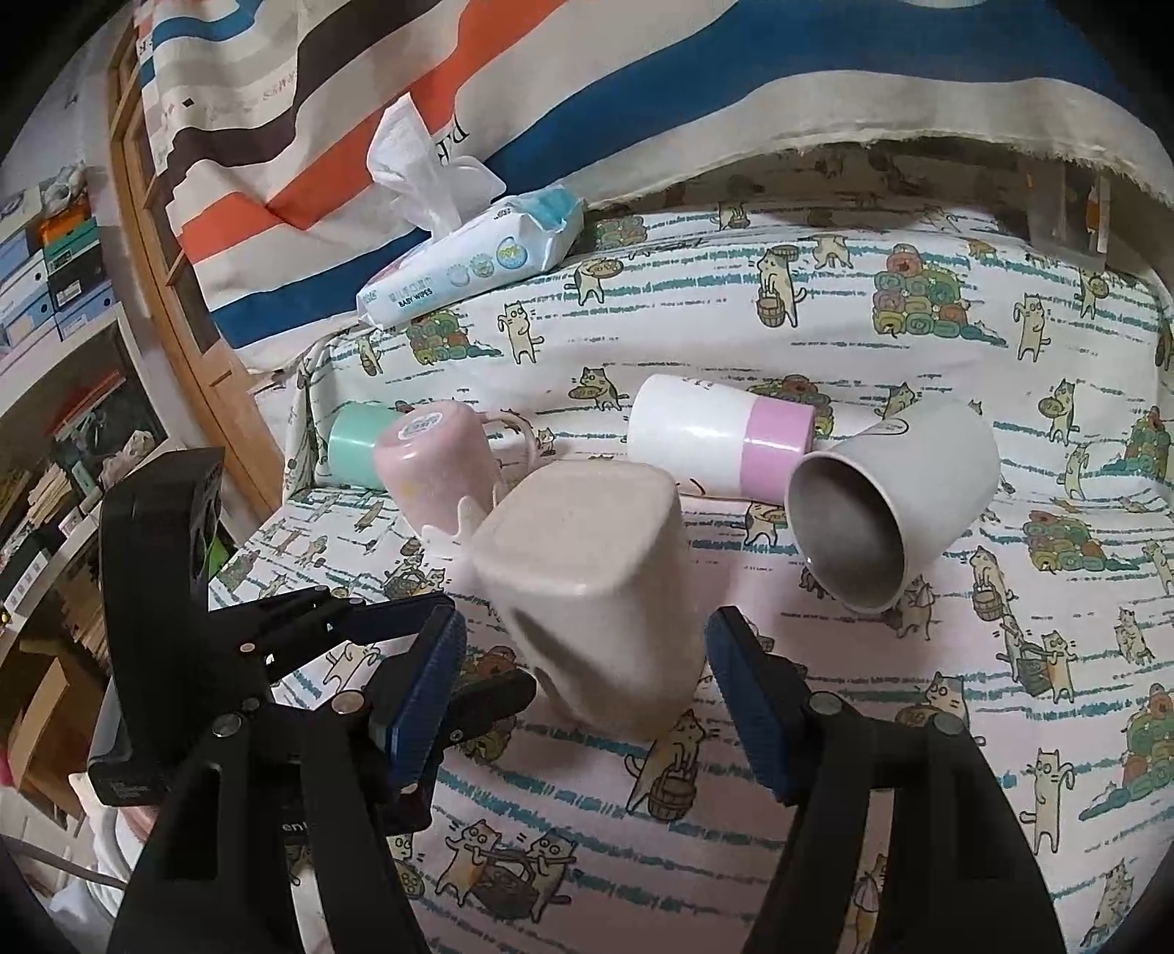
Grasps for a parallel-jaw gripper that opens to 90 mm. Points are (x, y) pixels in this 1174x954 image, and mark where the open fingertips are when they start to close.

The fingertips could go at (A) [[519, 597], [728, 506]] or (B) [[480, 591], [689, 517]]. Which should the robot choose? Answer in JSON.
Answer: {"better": "B", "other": "finger_hits_object"}

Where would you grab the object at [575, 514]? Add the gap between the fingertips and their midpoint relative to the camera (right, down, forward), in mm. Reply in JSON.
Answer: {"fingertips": [[481, 618], [701, 534]], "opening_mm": 90, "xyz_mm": [2, 31, 166]}

